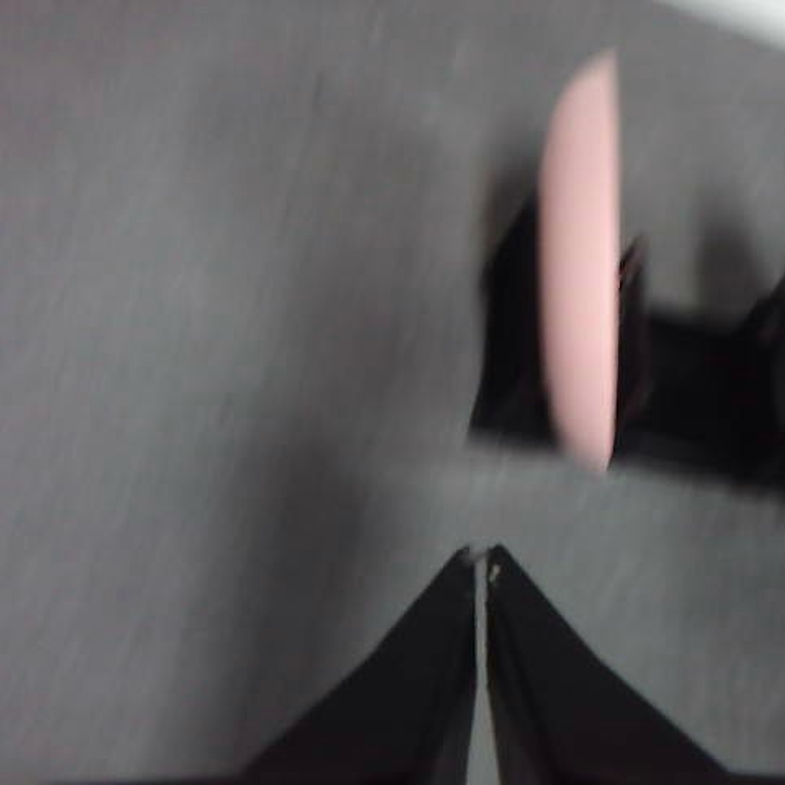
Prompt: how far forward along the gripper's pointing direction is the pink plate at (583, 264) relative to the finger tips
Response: roughly 17.8 cm

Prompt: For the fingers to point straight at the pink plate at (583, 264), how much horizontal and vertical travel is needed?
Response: 3.8 cm right; 1.8 cm up

